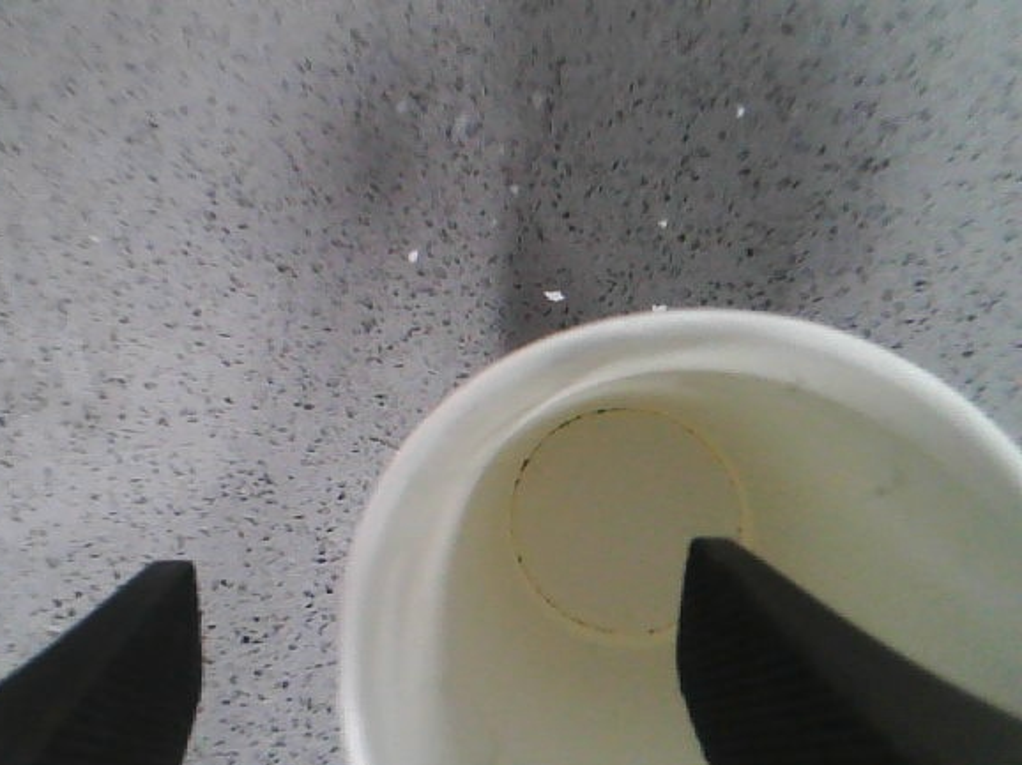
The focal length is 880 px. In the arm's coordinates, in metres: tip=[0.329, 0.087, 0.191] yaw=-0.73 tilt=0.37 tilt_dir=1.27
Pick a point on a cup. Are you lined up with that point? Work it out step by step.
Cup: pixel (517, 716)
Going straight down, the gripper lands at: (461, 552)
Error right in the image ~ 0.009 m
Error up in the image ~ -0.036 m
Image right, in the arm's axes = (cos(yaw), sin(yaw)) = (cos(-0.73), sin(-0.73)) = (0.745, -0.667)
Image up, in the arm's axes = (-sin(yaw), cos(yaw)) = (0.667, 0.745)
Move = error right * image right + error up * image up = 0.009 * (0.745, -0.667) + (-0.036) * (0.667, 0.745) = (-0.017, -0.033) m
New position = tip + move = (0.329, 0.087) + (-0.017, -0.033) = (0.312, 0.054) m
Length of the move = sqrt((-0.017)**2 + (-0.033)**2) = 0.037 m
Lined up (within 0.02 m)? 0.037 >= 0.02, so no
